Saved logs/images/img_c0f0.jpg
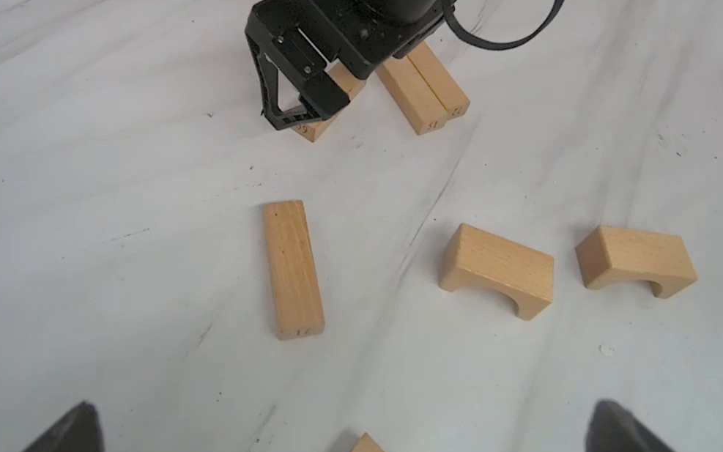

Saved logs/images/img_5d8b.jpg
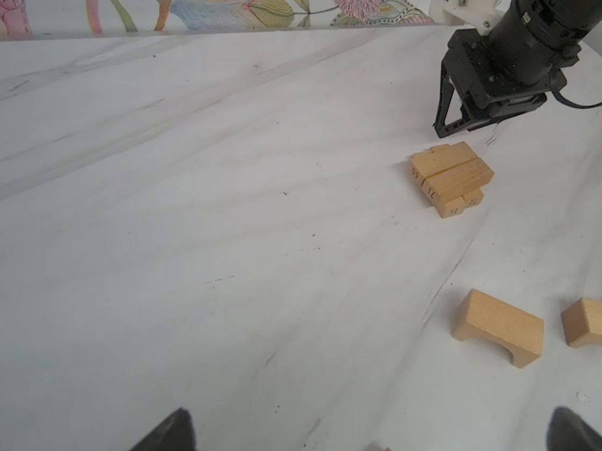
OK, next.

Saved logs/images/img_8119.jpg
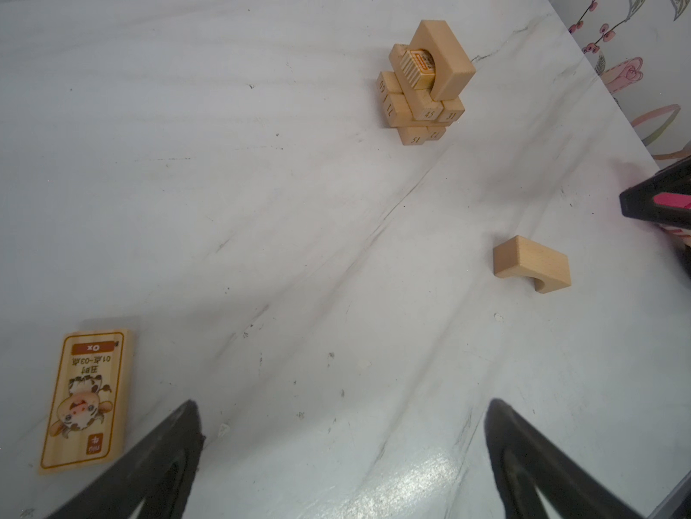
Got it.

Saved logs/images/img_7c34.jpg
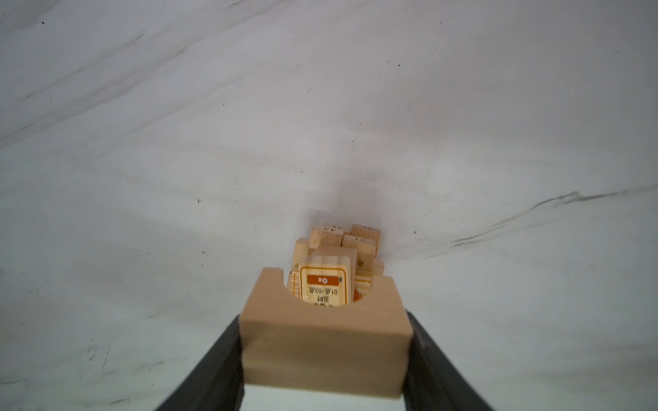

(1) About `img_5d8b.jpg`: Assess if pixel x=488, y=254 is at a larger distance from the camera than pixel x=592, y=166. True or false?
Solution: False
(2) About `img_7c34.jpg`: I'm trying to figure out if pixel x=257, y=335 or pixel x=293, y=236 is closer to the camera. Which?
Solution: Pixel x=257, y=335 is closest.
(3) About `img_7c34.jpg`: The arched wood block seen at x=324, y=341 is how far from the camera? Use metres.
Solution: Roughly 0.079 m.
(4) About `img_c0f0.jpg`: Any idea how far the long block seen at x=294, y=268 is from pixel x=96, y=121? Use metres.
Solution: Somewhere around 0.171 m.
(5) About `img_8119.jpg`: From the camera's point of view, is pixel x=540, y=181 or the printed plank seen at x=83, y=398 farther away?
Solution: pixel x=540, y=181
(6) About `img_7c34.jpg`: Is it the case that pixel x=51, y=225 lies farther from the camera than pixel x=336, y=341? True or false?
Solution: True
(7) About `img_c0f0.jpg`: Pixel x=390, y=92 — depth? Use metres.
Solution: Maybe 0.387 m.
